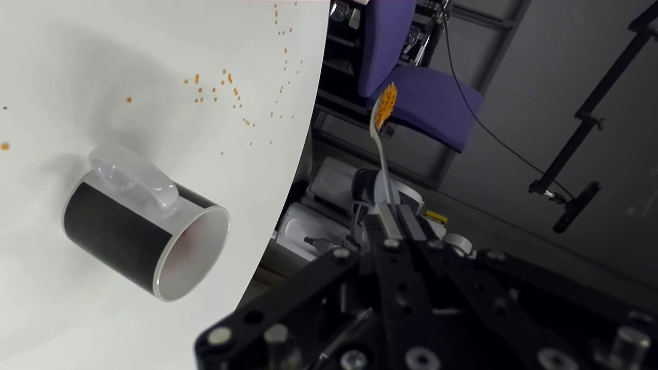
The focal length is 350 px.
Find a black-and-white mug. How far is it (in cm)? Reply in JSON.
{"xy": [138, 220], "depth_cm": 26.2}
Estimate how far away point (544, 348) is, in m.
0.073
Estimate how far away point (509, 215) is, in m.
2.673
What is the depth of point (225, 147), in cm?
45.4
